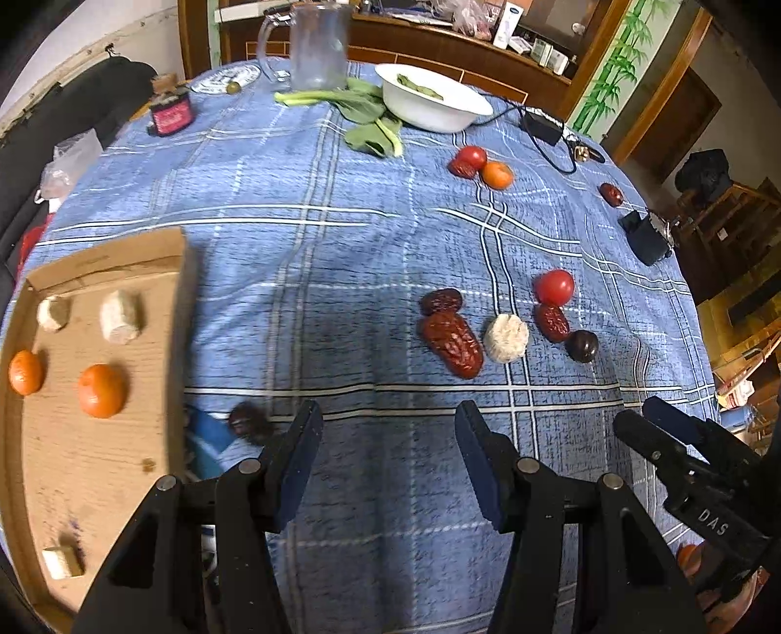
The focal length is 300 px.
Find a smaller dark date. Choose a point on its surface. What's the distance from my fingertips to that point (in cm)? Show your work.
Where the fingertips would meet: pixel (388, 406), depth ~ 13.1 cm
Smaller dark date: pixel (441, 301), depth ~ 18.9 cm
Ahead = object depth - fingertip depth = 18.9 - 13.1 = 5.8 cm
Right of the fingertips ~ 3.3 cm
Down from the fingertips ~ -5.2 cm
Total distance = sqrt(ahead**2 + right**2 + down**2) = sqrt(5.8**2 + 3.3**2 + (-5.2)**2) = 8.5 cm
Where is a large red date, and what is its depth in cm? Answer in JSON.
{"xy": [452, 345], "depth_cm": 16.7}
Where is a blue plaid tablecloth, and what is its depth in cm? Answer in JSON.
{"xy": [303, 205], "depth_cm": 22.0}
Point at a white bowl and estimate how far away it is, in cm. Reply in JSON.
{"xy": [429, 100], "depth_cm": 24.1}
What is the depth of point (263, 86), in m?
0.321
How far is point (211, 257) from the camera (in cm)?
18.8
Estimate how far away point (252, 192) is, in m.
0.219
